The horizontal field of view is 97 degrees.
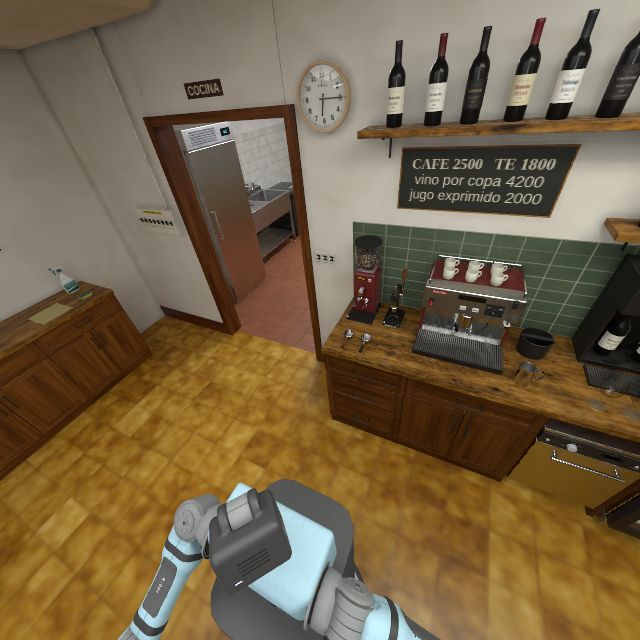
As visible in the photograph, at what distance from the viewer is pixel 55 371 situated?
7.922ft

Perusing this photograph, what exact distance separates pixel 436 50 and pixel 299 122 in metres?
0.748

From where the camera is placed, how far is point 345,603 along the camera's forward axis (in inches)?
22.02

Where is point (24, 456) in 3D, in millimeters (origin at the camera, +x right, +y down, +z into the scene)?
(-2466, 1139, 2365)

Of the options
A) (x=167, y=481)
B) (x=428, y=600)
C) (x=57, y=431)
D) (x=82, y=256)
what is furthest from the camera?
(x=82, y=256)

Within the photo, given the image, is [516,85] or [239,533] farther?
[516,85]

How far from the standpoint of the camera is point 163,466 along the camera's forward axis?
2236 mm

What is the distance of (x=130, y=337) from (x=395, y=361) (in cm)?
273.5

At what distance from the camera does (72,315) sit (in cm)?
242.0

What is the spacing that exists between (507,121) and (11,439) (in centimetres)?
383.8

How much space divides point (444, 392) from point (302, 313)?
2.243 meters

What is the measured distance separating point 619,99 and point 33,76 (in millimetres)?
3783

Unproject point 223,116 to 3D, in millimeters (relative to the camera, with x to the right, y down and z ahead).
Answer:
(-612, -1291, 1798)

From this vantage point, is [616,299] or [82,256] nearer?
[616,299]

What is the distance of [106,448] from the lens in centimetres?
239.7

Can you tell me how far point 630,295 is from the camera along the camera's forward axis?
4.119 ft

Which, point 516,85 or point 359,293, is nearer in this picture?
point 516,85

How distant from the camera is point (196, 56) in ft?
5.454

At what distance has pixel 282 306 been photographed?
148.05 inches

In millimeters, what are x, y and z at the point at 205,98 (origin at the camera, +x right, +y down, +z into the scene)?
(-724, -1400, 1791)

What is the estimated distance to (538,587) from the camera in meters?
1.544

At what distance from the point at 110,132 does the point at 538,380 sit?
3492 millimetres

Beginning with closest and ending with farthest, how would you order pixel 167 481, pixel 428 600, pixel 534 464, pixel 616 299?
1. pixel 616 299
2. pixel 428 600
3. pixel 534 464
4. pixel 167 481
